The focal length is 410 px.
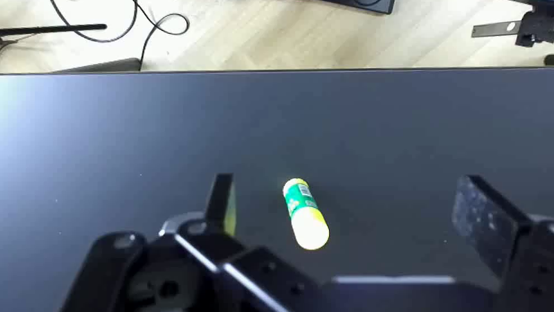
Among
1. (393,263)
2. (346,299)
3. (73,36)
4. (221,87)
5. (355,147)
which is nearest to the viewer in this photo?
(346,299)

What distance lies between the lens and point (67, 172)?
459 millimetres

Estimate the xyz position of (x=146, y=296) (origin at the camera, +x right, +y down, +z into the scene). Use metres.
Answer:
(-0.034, 0.037, 0.108)

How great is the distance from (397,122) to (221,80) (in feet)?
0.677

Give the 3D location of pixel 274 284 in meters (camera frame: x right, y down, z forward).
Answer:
(-0.001, 0.027, 0.087)

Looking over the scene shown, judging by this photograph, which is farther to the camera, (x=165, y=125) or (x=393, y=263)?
(x=393, y=263)

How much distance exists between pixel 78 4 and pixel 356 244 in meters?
1.243

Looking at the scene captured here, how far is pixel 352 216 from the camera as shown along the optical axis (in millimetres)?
505

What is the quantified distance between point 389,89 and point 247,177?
0.190 meters

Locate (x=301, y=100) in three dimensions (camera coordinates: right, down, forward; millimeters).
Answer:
(27, -62, 459)

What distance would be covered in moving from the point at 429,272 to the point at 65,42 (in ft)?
4.304

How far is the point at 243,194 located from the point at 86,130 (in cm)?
18.9

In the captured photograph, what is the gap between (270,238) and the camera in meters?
0.503

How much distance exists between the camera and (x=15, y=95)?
0.432 meters

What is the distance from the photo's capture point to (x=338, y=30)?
1.376 metres

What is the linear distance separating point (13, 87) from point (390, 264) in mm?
482

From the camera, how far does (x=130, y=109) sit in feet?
1.461

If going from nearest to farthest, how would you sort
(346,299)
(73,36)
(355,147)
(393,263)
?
(346,299) < (355,147) < (393,263) < (73,36)

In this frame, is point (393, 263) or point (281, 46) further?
point (281, 46)

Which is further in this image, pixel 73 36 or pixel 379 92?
pixel 73 36

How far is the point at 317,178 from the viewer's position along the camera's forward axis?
486 mm

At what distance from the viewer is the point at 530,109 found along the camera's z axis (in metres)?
0.487

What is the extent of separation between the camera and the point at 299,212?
1.318ft
